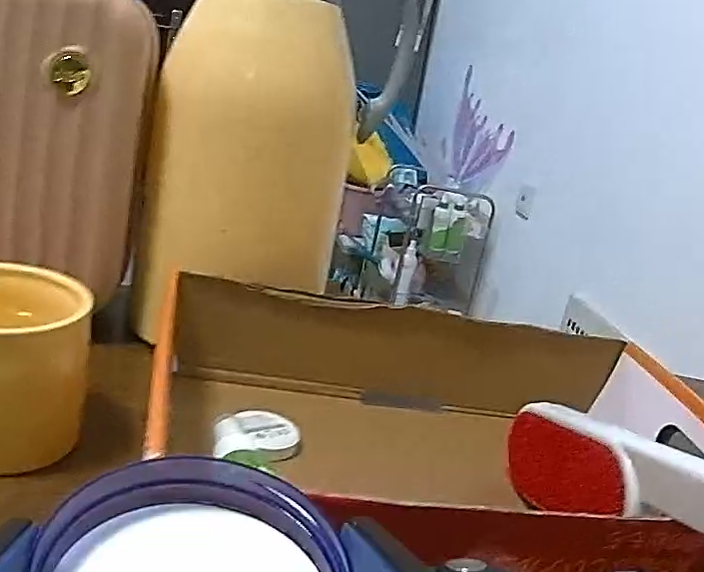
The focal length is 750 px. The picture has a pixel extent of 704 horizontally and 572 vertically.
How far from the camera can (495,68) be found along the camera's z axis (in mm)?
2282

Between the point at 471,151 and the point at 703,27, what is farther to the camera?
the point at 471,151

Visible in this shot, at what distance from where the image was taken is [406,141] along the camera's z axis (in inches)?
97.82

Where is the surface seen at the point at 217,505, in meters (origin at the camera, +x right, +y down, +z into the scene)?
(-0.028, 0.047, 0.154)

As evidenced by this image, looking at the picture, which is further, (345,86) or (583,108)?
(583,108)

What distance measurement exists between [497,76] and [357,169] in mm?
661

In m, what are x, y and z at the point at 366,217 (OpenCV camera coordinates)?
(0.055, -0.239, 2.601)

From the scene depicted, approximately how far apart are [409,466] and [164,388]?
186mm

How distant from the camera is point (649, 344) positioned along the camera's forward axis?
4.393ft

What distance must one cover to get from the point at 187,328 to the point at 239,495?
30.9cm

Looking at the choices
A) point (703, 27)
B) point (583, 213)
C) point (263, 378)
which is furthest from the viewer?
point (583, 213)

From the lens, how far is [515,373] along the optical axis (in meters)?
0.508

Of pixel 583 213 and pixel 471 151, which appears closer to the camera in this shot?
pixel 583 213

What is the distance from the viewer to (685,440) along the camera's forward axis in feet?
1.412

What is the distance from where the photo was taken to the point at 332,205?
0.521 m

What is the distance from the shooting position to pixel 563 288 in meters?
1.706

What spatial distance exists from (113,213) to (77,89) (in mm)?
84

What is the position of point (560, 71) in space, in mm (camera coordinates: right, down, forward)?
(559, -556, 1844)

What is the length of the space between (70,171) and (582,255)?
1401mm

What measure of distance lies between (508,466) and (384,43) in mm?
2782

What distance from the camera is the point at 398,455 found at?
0.431 metres

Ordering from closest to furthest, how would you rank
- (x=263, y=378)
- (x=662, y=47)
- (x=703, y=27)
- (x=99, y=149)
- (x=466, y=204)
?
1. (x=99, y=149)
2. (x=263, y=378)
3. (x=703, y=27)
4. (x=662, y=47)
5. (x=466, y=204)

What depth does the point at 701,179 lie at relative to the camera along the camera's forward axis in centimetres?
124.7
